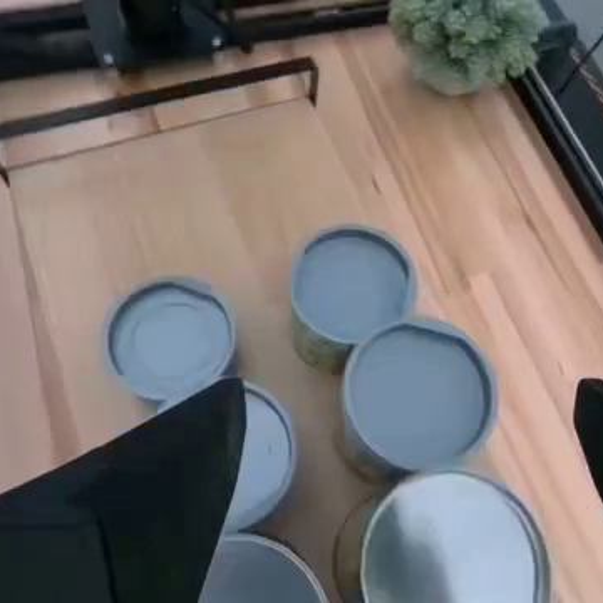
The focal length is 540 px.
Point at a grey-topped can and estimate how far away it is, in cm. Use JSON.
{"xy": [168, 325], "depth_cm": 27.0}
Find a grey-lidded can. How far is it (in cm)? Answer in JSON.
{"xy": [350, 273], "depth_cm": 27.3}
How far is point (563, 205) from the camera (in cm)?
56.6
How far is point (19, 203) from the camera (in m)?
0.317
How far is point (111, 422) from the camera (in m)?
0.275
